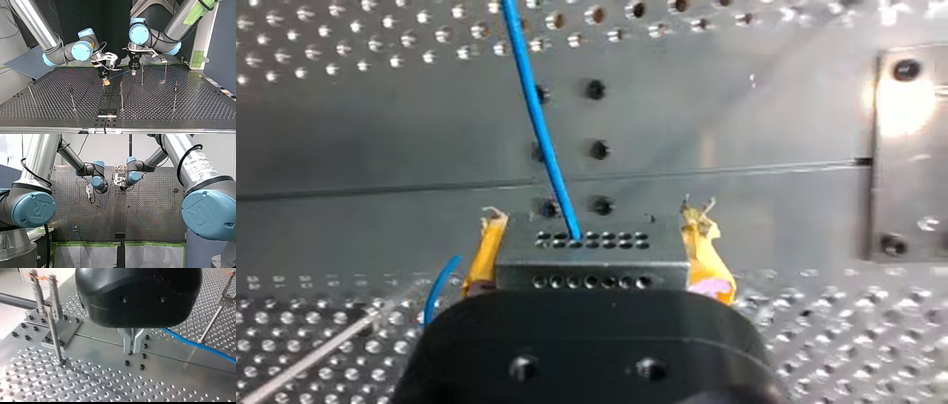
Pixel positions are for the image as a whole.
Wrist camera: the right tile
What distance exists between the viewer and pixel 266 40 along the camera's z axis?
31.0 cm

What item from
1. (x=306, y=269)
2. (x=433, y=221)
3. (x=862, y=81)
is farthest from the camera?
(x=306, y=269)

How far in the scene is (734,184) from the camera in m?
0.274

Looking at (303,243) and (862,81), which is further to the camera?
(303,243)

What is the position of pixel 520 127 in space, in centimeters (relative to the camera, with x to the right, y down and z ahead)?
(-4.2, -5.1, 29.1)

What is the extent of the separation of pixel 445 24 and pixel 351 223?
141 millimetres

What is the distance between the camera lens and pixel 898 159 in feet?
0.828

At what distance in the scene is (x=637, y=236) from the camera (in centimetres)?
11.6

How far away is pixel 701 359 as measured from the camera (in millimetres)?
74

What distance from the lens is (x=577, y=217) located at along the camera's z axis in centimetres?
29.7

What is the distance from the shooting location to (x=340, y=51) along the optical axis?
0.992 feet

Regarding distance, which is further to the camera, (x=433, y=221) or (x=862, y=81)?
(x=433, y=221)

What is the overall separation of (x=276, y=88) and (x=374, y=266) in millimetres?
127

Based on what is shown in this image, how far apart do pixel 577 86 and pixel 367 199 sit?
0.505ft

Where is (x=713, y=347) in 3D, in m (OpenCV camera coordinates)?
(0.018, 0.020, 0.077)

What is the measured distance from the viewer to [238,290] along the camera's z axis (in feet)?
1.180

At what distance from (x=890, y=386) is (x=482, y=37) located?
0.299m
